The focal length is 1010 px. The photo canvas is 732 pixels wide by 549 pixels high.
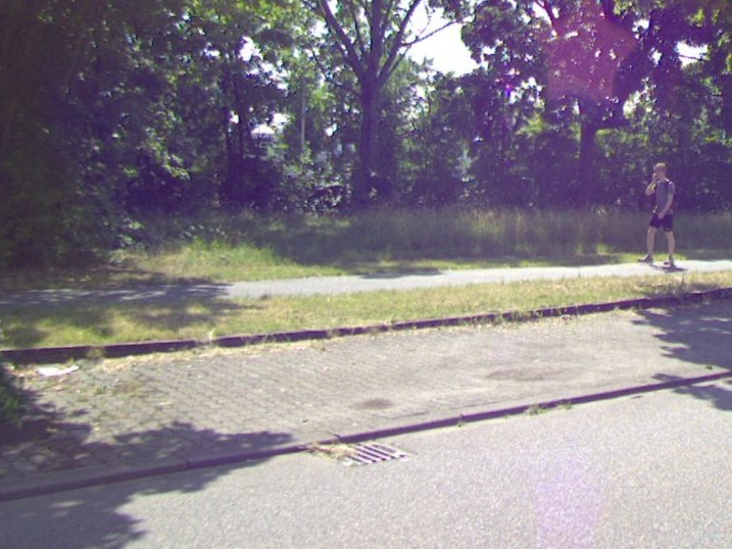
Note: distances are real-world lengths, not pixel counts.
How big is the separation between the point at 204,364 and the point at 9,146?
994 centimetres

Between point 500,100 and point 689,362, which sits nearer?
point 689,362

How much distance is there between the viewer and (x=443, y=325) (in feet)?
35.2

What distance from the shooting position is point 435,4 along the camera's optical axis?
31.1 m

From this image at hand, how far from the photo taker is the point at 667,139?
38.9m

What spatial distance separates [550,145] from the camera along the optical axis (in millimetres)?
37654

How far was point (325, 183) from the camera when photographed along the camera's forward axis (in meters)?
28.8

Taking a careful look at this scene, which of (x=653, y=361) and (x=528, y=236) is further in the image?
(x=528, y=236)

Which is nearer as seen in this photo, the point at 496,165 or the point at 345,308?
the point at 345,308

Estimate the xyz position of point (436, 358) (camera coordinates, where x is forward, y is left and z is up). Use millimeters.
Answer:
(9127, -649, -724)

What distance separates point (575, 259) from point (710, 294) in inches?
184

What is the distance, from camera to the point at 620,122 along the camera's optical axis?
33647mm

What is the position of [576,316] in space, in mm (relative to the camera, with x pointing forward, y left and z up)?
(11655, -2462, -481)

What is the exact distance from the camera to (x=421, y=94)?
32.2 metres

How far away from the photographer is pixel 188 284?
43.4 feet

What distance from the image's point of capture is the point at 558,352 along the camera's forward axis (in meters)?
9.53

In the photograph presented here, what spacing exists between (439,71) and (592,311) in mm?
21763

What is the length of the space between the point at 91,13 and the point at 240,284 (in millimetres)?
5354

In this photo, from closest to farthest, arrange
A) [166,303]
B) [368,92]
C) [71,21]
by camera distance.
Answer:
[166,303] < [71,21] < [368,92]

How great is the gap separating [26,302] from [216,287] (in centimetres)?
241

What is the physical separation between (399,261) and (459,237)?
2564mm

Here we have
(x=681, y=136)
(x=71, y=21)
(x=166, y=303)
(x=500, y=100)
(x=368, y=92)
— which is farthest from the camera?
(x=500, y=100)

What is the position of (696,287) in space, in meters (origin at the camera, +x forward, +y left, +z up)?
(13.55, -4.55, -0.19)
